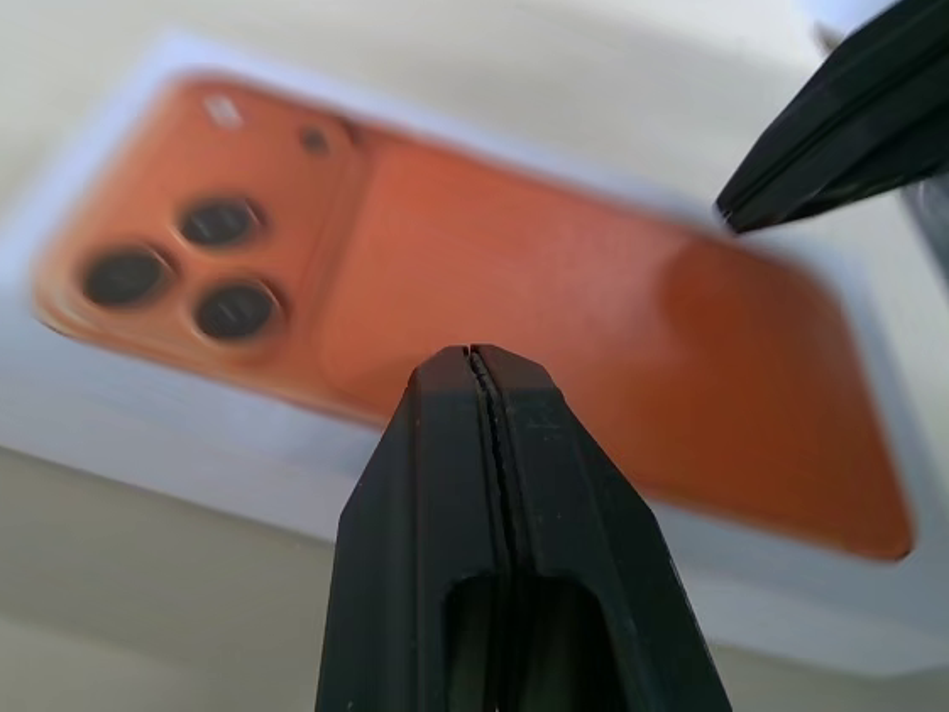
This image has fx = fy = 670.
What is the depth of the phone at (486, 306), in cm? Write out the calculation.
Physical size ≈ 14.5 cm
Endpoints: (91, 191), (877, 420)
Size in pixels = √((877 − 91)² + (420 − 191)²) = 819 px
Distance from the camera = focal length × physical size / size in pixels = 670 × 14.5 / 819 = 11.9 cm
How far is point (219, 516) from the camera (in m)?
0.106
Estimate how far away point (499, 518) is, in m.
0.062
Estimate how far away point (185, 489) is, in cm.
10.3
